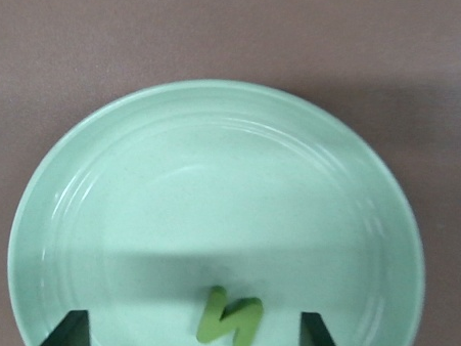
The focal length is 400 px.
Q: Is the green letter more than 42 mm out of line with the gripper's direction of pointing? Yes or no?
A: No
Q: To get the green letter onto the green plate at (191,187), is the required image direction down or up?
A: up
